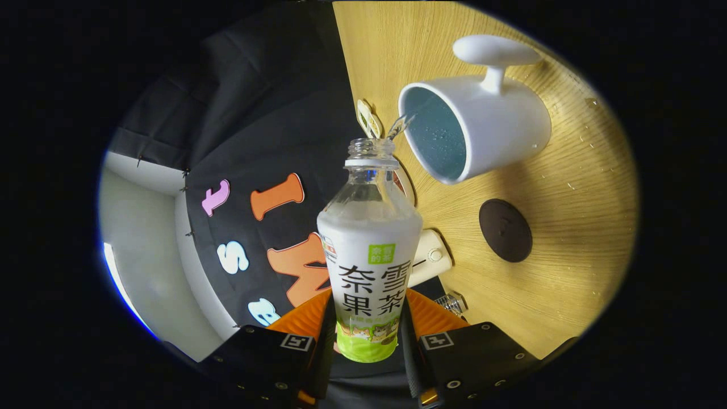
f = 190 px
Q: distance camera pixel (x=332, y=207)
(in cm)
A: 9.6 cm.
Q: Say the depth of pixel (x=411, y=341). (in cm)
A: 7.4 cm.
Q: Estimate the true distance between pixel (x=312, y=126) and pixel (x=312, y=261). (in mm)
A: 694 mm.
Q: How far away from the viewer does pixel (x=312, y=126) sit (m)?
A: 0.774 m.
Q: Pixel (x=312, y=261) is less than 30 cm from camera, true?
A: Nope.
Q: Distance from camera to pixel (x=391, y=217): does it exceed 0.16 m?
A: Nope.
